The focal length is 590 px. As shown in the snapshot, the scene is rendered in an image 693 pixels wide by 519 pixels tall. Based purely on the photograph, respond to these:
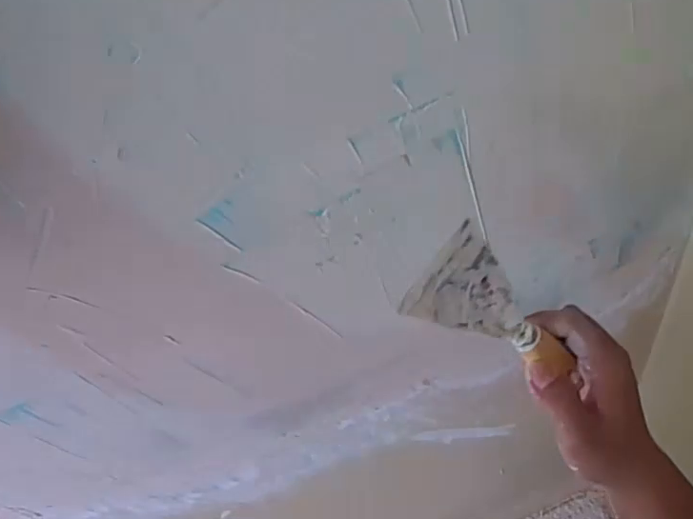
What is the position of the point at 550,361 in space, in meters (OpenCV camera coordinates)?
(0.121, 0.061, 0.330)

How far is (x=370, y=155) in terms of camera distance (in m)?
0.29

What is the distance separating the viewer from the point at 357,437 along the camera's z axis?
547 millimetres

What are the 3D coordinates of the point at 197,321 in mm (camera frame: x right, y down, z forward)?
(-90, 37, 345)

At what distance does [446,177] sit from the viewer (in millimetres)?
321

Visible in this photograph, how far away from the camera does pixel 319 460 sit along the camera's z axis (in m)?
0.56

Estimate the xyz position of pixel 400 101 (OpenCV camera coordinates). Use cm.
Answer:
(2.5, -7.5, 27.1)

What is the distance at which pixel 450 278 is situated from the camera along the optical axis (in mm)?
290

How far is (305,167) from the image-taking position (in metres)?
0.28

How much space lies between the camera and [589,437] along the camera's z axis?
0.32m

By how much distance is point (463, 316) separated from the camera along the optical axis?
302 millimetres

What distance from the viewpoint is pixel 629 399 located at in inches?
13.09
